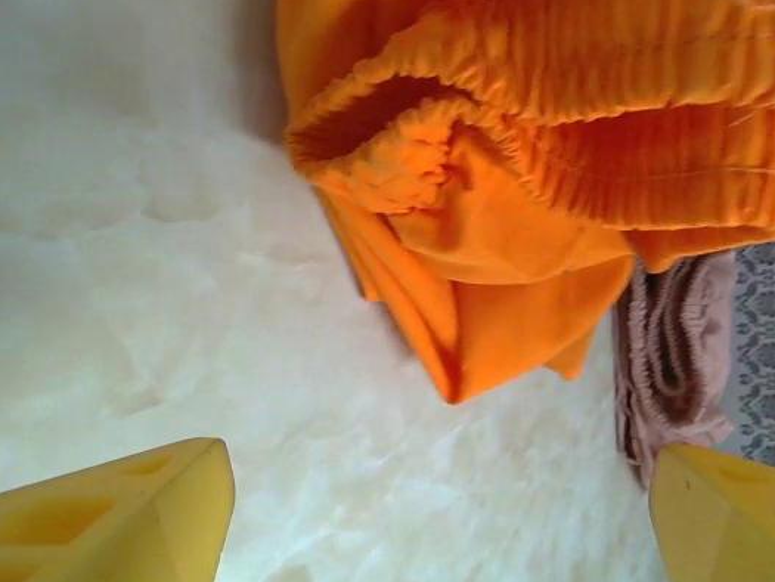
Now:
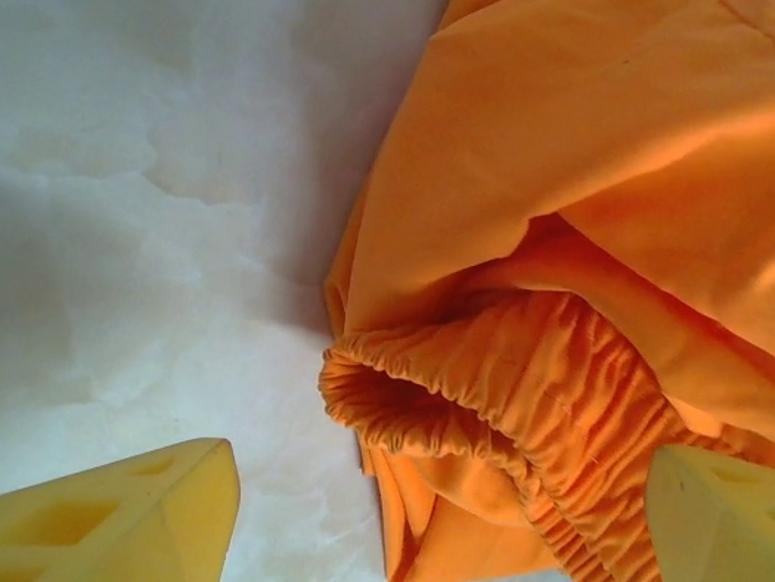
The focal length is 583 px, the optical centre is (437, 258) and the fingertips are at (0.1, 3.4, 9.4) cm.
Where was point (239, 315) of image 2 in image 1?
[255, 303]
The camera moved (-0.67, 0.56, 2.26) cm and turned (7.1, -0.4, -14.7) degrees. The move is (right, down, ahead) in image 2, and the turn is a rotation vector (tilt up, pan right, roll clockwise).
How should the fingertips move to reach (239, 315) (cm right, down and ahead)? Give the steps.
Same point in image 1: (255, 303)
Lens distortion: small
With the camera's turn undone = (255, 303) rotated by (-7.1, 0.4, 14.7) degrees = (242, 328)
Parallax in y = 328 - 315 = 13 px
Pixels from centre = 328 - 258 = 70 px
Depth = (focal length * move down - pixels from centre * move ahead) / parallax = (583 * 0.56 - 70 * 2.26) / 13 = (326.48 - 158.2) / 13 = 168.28 / 13 = 12.9 cm
Right of the camera = (x - centre x) * depth / focal length = (239 - 437) * 12.9 / 583 = -4.4 cm
Down from the camera = (y - centre y) * depth / focal length = (315 - 258) * 12.9 / 583 = 1.3 cm
From the fingertips = (right, down, depth) - fingertips = (-4.4, 1.3, 12.9) - (0.1, 3.4, 9.4) = (-4.5, -2.1, 3.5) cm
Between the fingers? no
